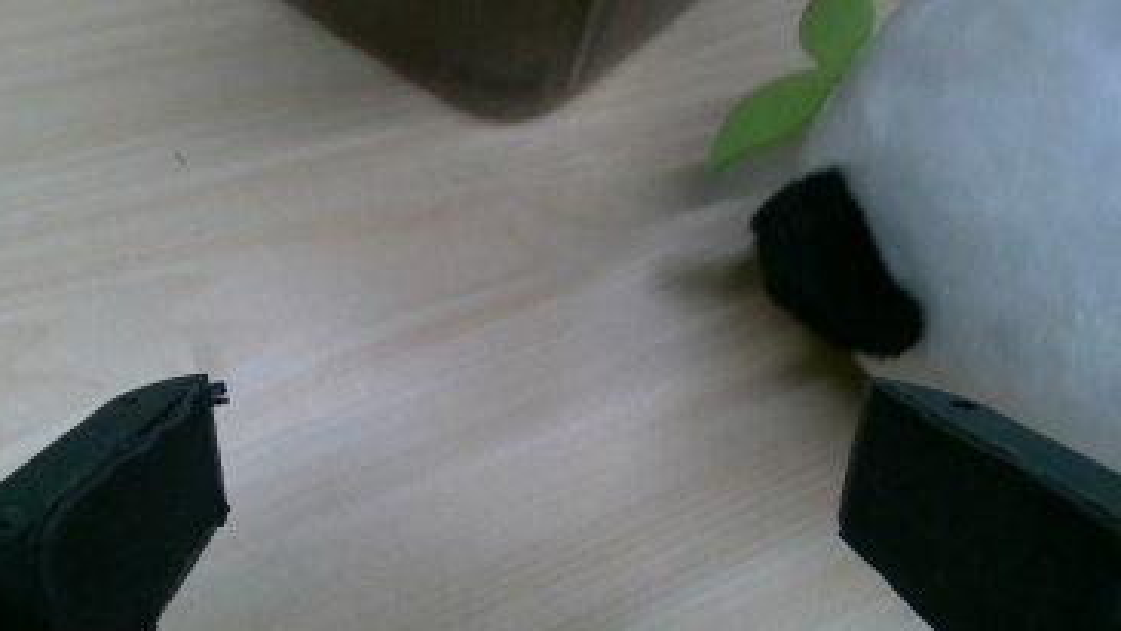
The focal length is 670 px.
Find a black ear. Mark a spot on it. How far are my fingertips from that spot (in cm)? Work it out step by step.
Where the fingertips would meet: pixel (528, 412), depth ≈ 11.4 cm
Black ear: pixel (834, 268), depth ≈ 12.8 cm
Forward = object depth - fingertip depth = 12.8 - 11.4 = 1.4 cm
Right of the fingertips ≈ 6.0 cm
Down from the fingertips ≈ -2.7 cm
Distance = √(forward² + right² + down²) = √(1.4² + 6.0² + (-2.7)²) = 6.7 cm
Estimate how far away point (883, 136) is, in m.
0.126
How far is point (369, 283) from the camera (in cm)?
17.3
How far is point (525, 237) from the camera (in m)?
0.184
